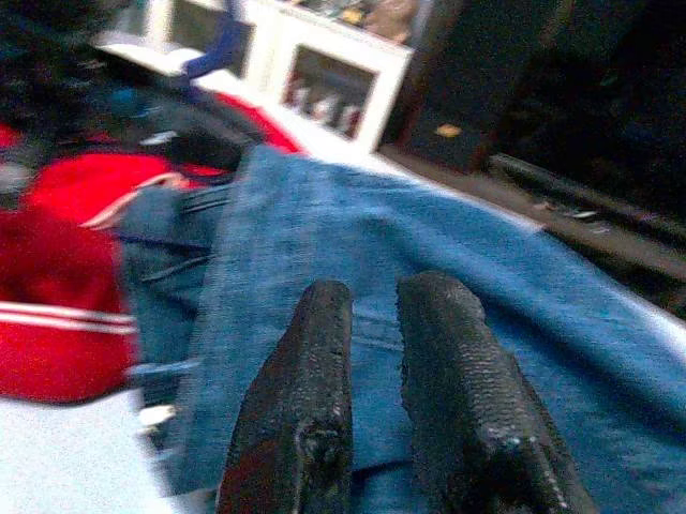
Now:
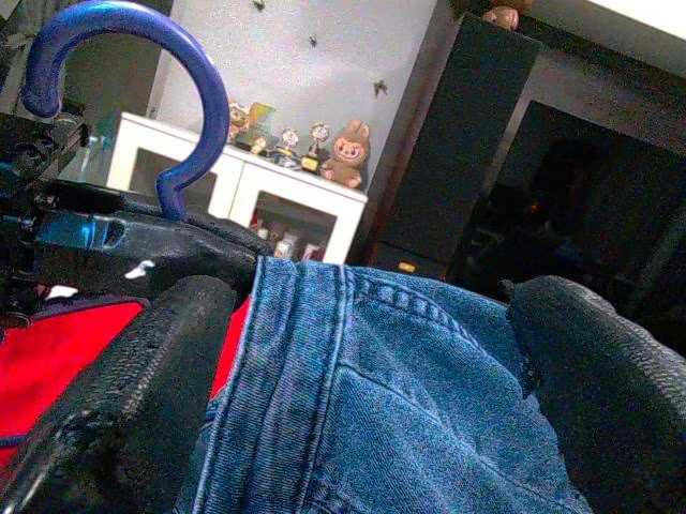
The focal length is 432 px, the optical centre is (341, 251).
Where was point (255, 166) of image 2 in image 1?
[293, 17]
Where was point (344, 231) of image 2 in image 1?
[385, 91]
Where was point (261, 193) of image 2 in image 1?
[300, 48]
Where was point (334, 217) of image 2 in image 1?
[377, 73]
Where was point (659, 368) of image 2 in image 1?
on the gripper
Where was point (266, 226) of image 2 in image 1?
[305, 85]
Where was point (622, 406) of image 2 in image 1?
on the gripper
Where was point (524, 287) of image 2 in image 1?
on the gripper
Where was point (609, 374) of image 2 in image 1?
on the gripper
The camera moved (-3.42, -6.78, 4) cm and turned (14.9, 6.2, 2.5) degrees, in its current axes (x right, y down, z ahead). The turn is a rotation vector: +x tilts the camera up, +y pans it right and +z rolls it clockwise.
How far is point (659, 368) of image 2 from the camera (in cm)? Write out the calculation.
Match in image 1: it moves with the camera, so can't triangulate
Depth ≈ 6.5 cm
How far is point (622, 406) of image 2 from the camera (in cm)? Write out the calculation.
Match in image 1: it moves with the camera, so can't triangulate
Depth ≈ 6.7 cm
